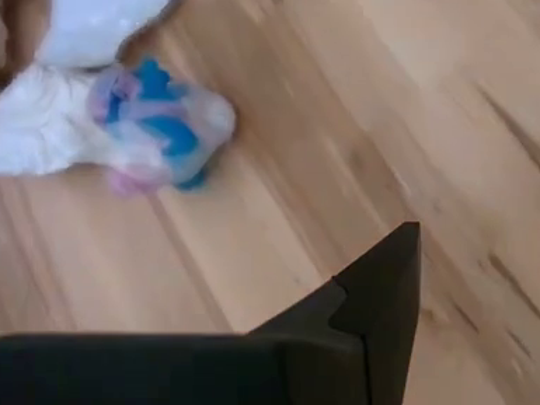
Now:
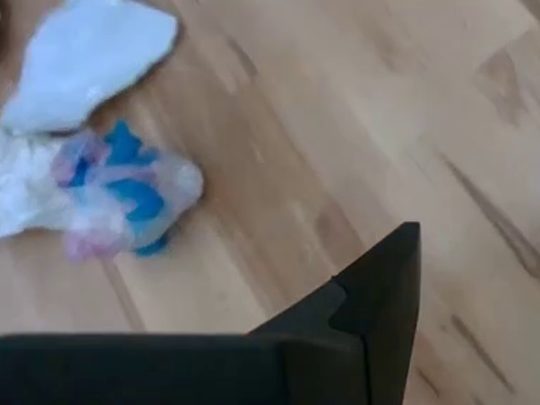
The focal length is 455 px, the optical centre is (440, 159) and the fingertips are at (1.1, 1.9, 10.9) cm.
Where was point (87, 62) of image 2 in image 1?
out of view
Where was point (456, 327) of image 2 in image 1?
[494, 265]
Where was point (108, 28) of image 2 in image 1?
out of view
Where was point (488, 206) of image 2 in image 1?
[528, 140]
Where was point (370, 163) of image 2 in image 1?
[403, 95]
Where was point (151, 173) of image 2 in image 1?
[182, 109]
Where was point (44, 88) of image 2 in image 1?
[75, 24]
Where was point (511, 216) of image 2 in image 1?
out of view
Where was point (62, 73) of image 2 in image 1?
[91, 7]
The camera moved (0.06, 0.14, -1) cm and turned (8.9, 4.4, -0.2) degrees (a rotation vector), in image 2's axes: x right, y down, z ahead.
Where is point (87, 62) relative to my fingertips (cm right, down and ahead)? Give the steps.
Match in image 1: out of view, so can't triangulate
Depth ≈ 22.6 cm
Right of the camera ≈ -17.8 cm
Down from the camera ≈ -4.9 cm
Offset = (right, down, depth) - fingertips = (-17.8, -4.9, 22.6) - (1.1, 1.9, 10.9) = (-18.9, -6.8, 11.7) cm
Is that point where the fingertips would close? no
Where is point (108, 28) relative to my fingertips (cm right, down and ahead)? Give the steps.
Match in image 1: out of view, so can't triangulate
Depth ≈ 22.8 cm
Right of the camera ≈ -16.9 cm
Down from the camera ≈ -6.7 cm
Offset = (right, down, depth) - fingertips = (-16.9, -6.7, 22.8) - (1.1, 1.9, 10.9) = (-18.0, -8.6, 11.9) cm
Is that point where the fingertips would close? no
